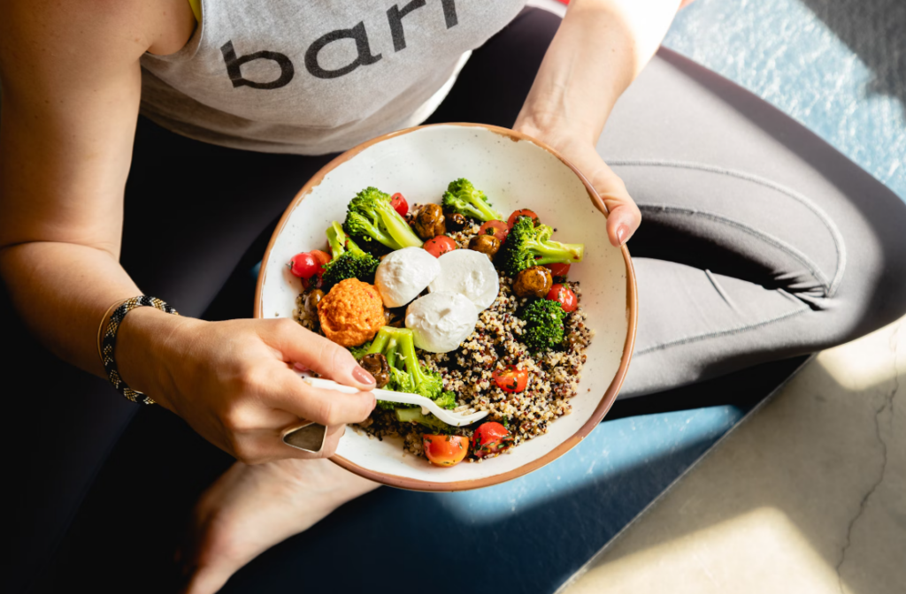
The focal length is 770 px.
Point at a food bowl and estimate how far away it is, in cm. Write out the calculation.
Location: (507, 192)
Opposite edges: (377, 138), (583, 437)
Span in pixels = √((583 − 377)² + (437 − 138)²) = 363 px
Actual span ≈ 25.3 cm
Depth = focal length × actual span ÷ span in pixels = 770 × 25.3 ÷ 363 = 53.7 cm
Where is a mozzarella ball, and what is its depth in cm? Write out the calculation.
Location: (441, 321)
Opposite edges: (406, 327), (478, 313)
Span in pixels = √((478 − 406)² + (327 − 313)²) = 73 px
Actual span ≈ 4.8 cm
Depth = focal length × actual span ÷ span in pixels = 770 × 4.8 ÷ 73 = 50.6 cm
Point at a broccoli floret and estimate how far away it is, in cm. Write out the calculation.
Location: (534, 248)
Opposite edges: (500, 249), (584, 248)
Span in pixels = √((584 − 500)² + (249 − 248)²) = 84 px
Actual span ≈ 5.9 cm
Depth = focal length × actual span ÷ span in pixels = 770 × 5.9 ÷ 84 = 54.1 cm
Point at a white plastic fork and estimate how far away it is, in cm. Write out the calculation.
Location: (405, 400)
Opposite edges: (302, 376), (485, 416)
Span in pixels = √((485 − 302)² + (416 − 376)²) = 187 px
Actual span ≈ 11.8 cm
Depth = focal length × actual span ÷ span in pixels = 770 × 11.8 ÷ 187 = 48.6 cm
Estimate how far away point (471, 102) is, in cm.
71.6
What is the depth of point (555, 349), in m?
0.535
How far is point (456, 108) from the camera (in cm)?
72.1
